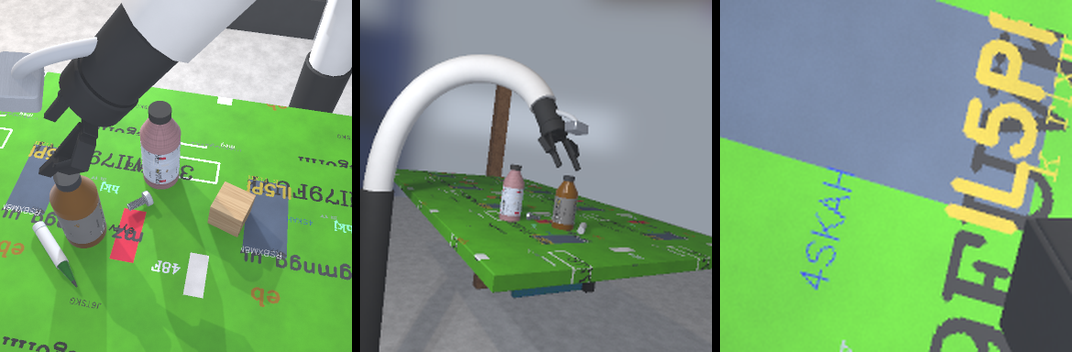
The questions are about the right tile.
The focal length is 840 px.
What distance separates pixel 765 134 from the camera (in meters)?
0.249

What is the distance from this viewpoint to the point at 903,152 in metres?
0.262

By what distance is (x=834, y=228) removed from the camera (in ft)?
0.830

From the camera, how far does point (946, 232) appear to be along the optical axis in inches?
10.39

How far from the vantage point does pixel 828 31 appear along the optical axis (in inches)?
10.17
